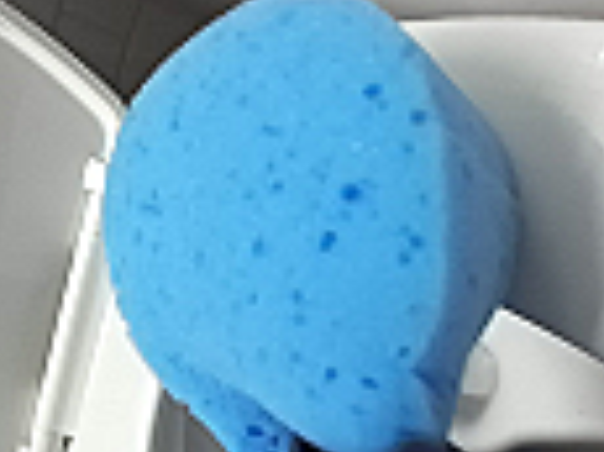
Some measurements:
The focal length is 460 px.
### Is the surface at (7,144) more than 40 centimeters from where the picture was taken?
no

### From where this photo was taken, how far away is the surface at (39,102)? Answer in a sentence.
The camera's distance to the surface at (39,102) comes out to 24.3 centimeters.

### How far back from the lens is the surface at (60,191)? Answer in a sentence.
The z-distance from the camera to the surface at (60,191) is 26.1 centimeters.

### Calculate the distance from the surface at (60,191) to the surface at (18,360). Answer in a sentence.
The surface at (60,191) and the surface at (18,360) sit about 10.7 centimeters from each other.

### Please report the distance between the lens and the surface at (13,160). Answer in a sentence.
In this image, the depth of the surface at (13,160) is roughly 24.6 centimeters.

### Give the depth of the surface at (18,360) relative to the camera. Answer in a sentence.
In camera coordinates, the surface at (18,360) has a depth of 26.8 centimeters.

